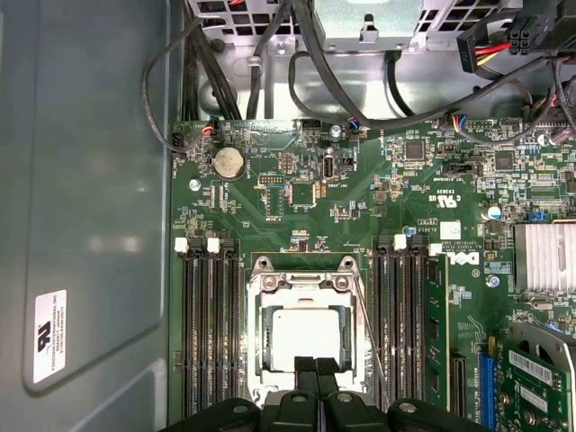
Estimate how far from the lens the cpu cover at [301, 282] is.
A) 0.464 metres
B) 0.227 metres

B) 0.227 metres

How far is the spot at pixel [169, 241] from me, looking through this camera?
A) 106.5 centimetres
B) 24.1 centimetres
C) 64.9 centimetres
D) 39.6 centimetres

B) 24.1 centimetres

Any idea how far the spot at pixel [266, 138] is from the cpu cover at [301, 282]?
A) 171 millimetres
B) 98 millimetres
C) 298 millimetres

B) 98 millimetres

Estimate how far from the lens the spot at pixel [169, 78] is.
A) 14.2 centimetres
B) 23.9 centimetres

B) 23.9 centimetres

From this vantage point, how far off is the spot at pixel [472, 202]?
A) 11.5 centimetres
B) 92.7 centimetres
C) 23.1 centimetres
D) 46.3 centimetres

C) 23.1 centimetres

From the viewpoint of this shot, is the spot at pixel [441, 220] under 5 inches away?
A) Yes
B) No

B) No

